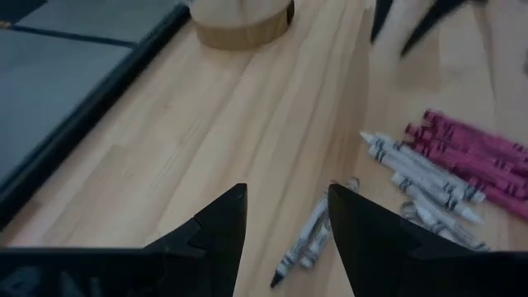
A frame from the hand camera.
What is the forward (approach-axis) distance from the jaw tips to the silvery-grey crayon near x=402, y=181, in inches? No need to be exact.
4in

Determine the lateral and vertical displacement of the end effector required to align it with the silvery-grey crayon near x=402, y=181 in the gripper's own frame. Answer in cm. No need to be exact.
right by 10cm, down by 4cm

